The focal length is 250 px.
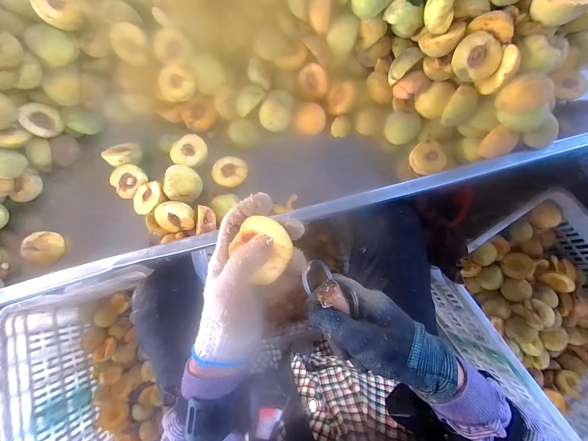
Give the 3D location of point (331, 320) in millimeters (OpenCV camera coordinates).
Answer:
(32, 84, 212)

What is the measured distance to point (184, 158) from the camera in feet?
1.476

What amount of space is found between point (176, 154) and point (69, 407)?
0.705 m

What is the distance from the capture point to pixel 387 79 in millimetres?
446

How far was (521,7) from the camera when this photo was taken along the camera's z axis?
34.8 cm

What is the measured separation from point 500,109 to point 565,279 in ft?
1.461

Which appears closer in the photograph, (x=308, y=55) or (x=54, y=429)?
(x=308, y=55)

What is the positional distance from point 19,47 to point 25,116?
10.5 centimetres

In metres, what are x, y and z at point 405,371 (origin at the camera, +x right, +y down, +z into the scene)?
(0.090, 0.122, 0.203)

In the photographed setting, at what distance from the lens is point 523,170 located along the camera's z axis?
787 mm

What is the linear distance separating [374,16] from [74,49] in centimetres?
48.8

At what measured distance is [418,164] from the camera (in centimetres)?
43.2

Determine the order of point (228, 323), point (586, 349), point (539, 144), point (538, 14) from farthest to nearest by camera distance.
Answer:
1. point (586, 349)
2. point (539, 144)
3. point (538, 14)
4. point (228, 323)

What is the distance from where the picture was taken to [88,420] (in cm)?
65.5

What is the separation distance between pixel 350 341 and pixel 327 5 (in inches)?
18.93

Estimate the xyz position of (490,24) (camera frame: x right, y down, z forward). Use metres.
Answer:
(0.270, -0.268, 0.345)

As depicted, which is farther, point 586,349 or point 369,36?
point 586,349

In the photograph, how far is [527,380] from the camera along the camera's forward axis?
502 millimetres

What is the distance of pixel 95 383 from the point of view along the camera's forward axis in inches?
27.45

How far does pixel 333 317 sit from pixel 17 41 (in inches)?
24.68

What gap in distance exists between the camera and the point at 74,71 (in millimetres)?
426

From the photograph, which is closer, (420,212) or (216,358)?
(216,358)

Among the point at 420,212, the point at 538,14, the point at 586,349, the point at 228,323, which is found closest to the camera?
the point at 228,323
